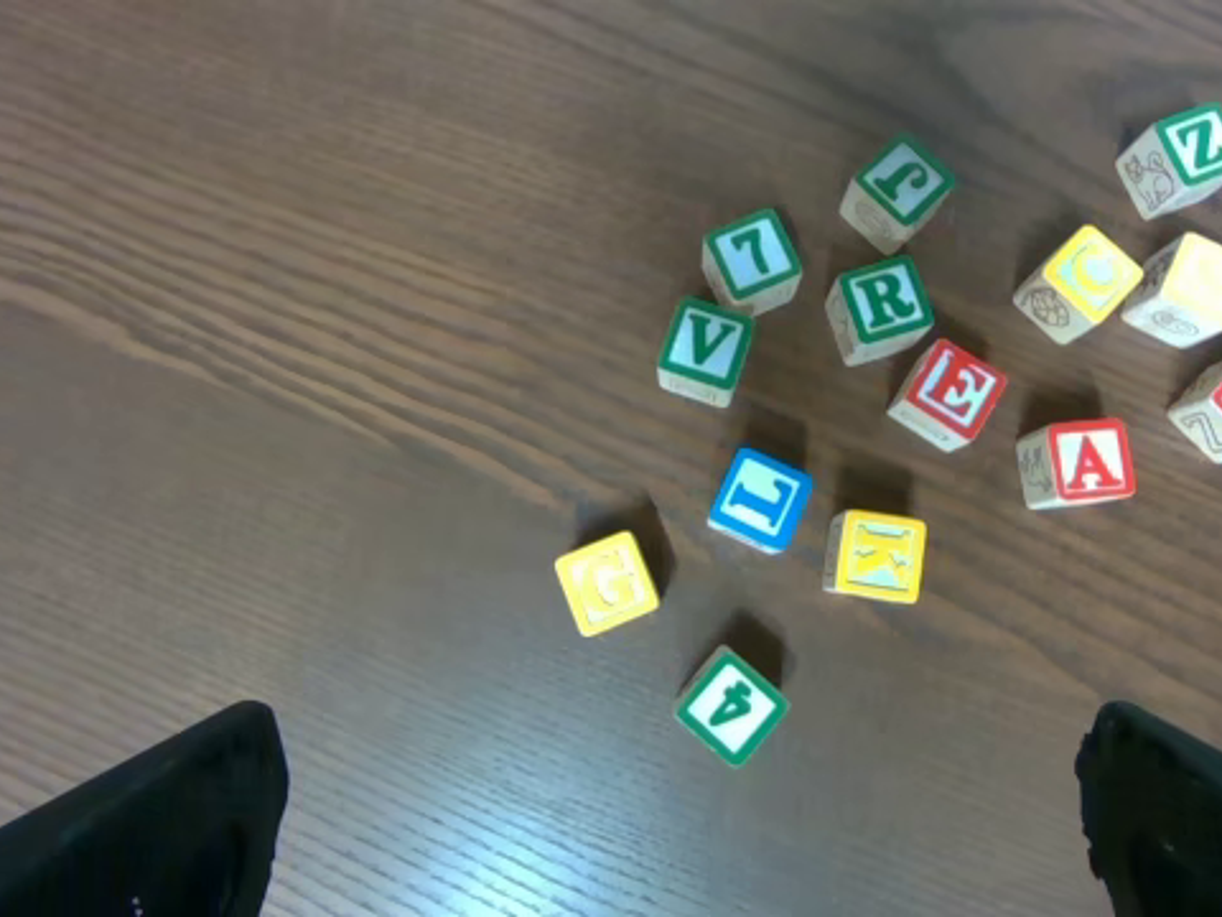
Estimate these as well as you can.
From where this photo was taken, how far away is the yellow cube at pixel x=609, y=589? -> ~29.7 cm
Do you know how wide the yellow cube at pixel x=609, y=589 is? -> ~3.1 cm
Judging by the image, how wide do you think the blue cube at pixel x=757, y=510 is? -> ~3.0 cm
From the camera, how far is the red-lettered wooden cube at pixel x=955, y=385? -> ~30.8 cm
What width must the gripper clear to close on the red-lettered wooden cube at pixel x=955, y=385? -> ~3.3 cm
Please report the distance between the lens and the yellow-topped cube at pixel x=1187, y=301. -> ~31.3 cm
